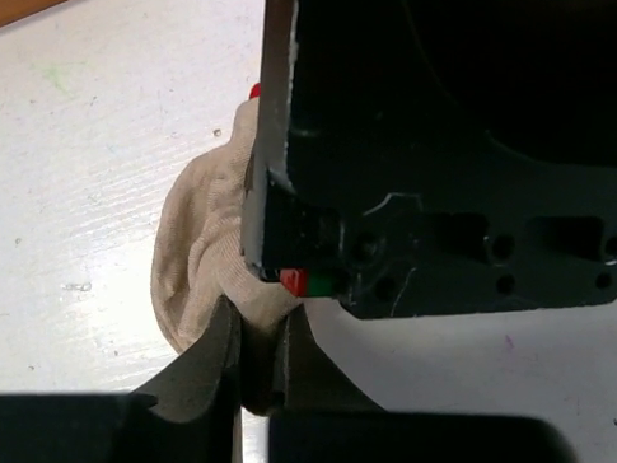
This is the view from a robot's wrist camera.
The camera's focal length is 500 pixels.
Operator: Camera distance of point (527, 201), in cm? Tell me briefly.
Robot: Point (527, 201) appears at a camera distance of 6.4 cm.
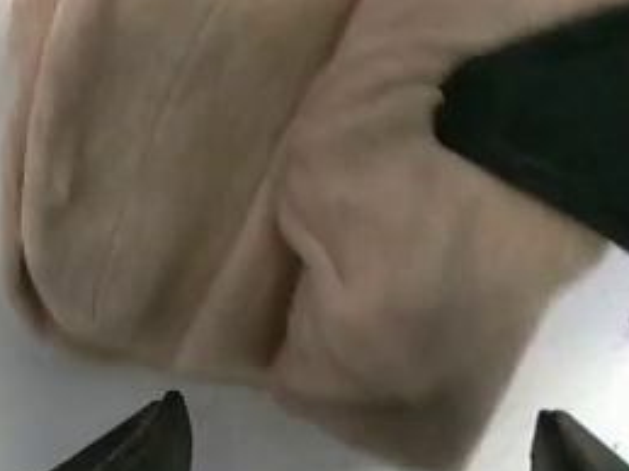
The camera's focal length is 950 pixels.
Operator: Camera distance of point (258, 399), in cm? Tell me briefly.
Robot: Point (258, 399) appears at a camera distance of 17.5 cm.
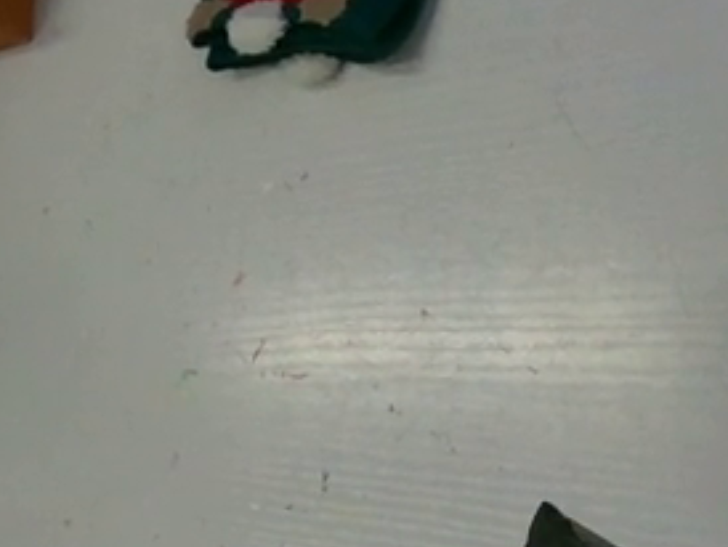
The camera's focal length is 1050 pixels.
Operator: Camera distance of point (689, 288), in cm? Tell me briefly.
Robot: Point (689, 288) appears at a camera distance of 29.4 cm.
